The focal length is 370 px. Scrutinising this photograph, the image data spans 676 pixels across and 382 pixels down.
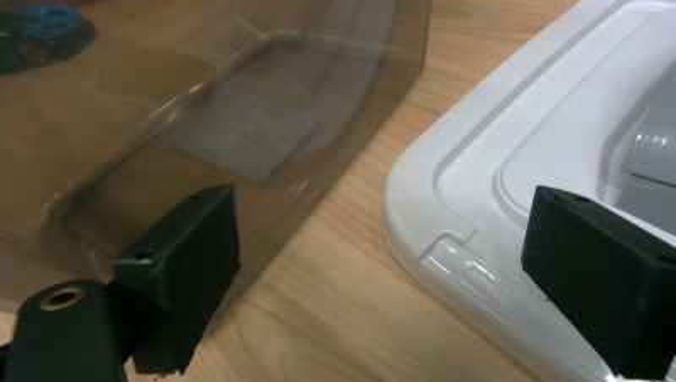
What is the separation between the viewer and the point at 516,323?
0.108 metres

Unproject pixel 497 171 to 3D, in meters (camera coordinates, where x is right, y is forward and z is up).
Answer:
(0.065, 0.147, 0.008)

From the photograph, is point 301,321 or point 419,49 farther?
point 419,49

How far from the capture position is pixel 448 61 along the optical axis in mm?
208

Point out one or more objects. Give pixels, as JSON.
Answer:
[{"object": "clear brown bin", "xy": [196, 97]}]

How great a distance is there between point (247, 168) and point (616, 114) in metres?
0.171

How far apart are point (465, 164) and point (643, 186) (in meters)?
0.059

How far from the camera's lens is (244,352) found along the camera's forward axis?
123mm

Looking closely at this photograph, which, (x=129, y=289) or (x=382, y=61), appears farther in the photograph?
(x=382, y=61)

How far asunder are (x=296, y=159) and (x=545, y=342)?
123 mm

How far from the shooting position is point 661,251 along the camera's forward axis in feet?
0.195

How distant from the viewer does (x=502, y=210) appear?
137 millimetres

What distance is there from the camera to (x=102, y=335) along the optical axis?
2.02 inches

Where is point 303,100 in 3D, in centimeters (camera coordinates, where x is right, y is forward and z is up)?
(-1.9, 20.7, 5.1)

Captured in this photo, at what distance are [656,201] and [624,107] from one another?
0.223ft

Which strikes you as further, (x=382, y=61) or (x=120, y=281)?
(x=382, y=61)

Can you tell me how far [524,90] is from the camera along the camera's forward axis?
17.4 cm

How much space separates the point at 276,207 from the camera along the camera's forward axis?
161 millimetres
